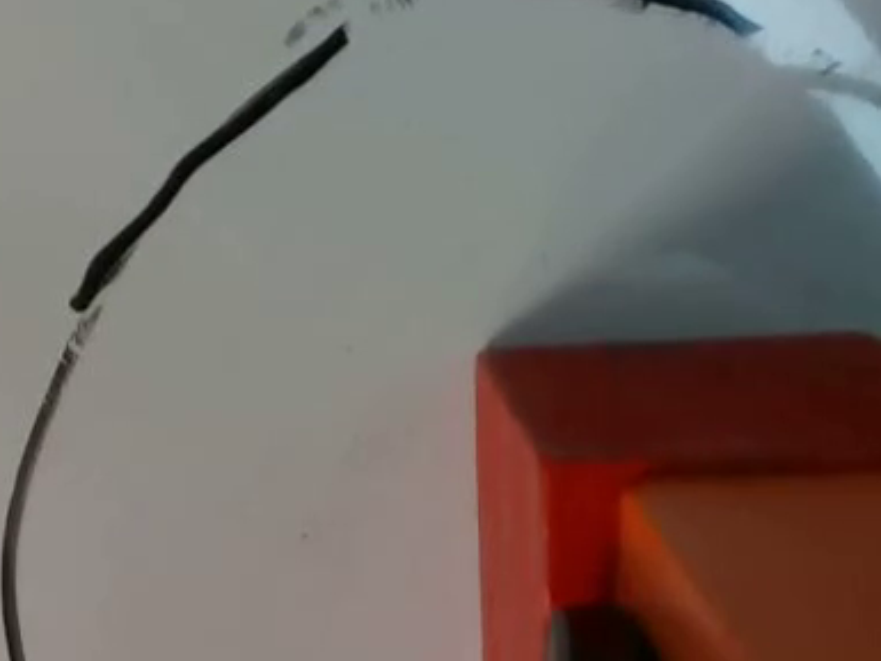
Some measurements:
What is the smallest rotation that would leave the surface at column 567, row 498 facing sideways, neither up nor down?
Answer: 80 degrees
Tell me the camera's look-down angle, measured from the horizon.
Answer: 80 degrees
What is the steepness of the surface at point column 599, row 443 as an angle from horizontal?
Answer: 89 degrees
